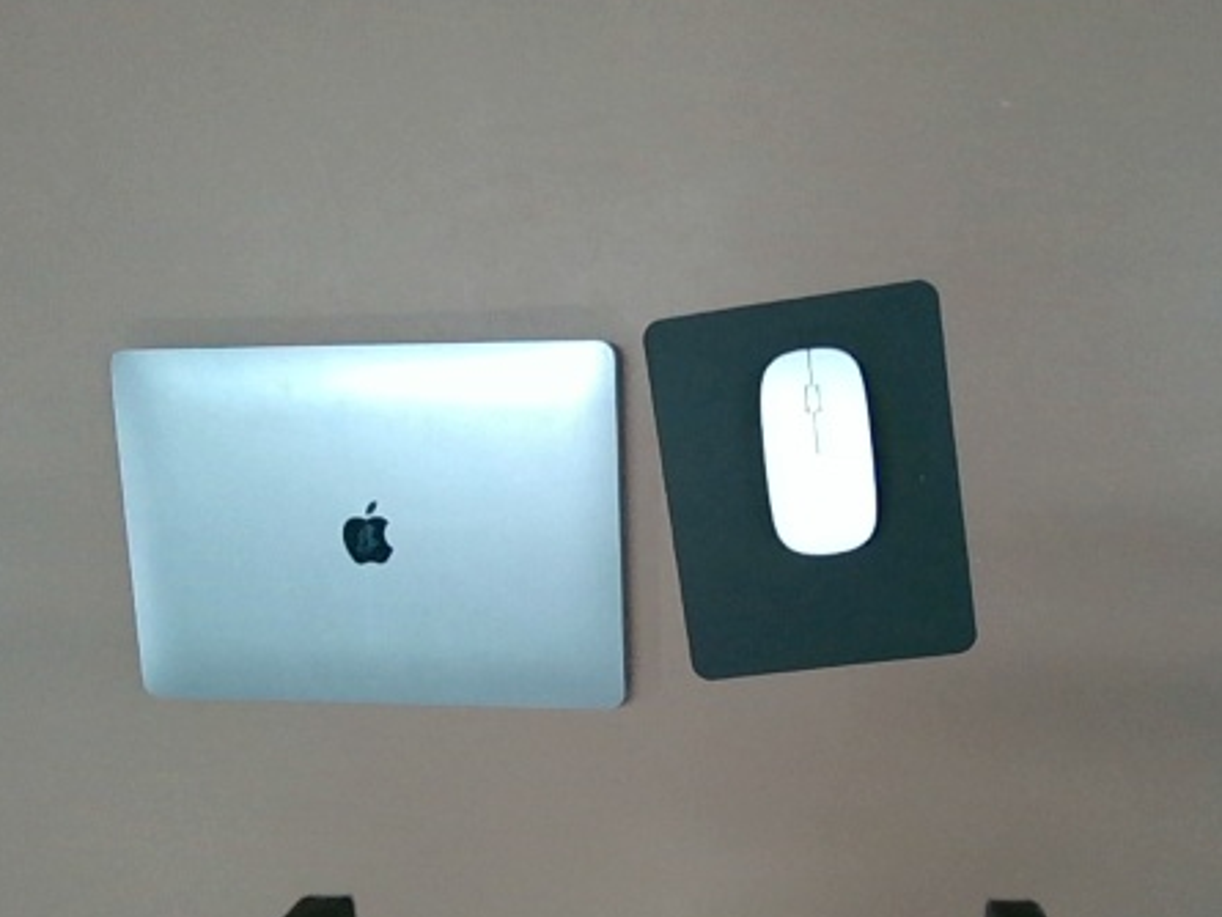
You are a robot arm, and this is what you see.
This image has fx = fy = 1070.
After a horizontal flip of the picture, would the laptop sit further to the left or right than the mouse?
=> right
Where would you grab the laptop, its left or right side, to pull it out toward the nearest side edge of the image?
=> left
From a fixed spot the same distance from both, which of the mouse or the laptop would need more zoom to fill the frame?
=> the mouse
